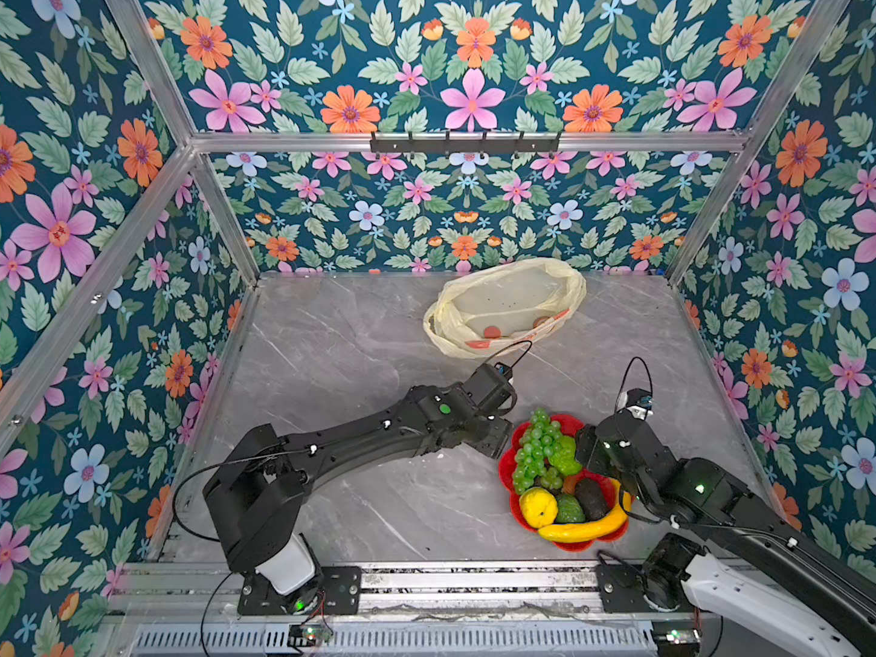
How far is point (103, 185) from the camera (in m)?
0.736
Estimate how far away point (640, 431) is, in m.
0.581
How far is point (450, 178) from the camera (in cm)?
104.0
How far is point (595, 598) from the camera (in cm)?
75.6
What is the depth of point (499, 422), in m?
0.729
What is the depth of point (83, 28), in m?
0.695
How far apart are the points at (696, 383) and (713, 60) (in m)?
0.667
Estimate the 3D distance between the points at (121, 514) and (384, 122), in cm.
89.3
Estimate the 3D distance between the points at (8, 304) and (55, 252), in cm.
10.5
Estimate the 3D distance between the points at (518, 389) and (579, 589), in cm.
39.1
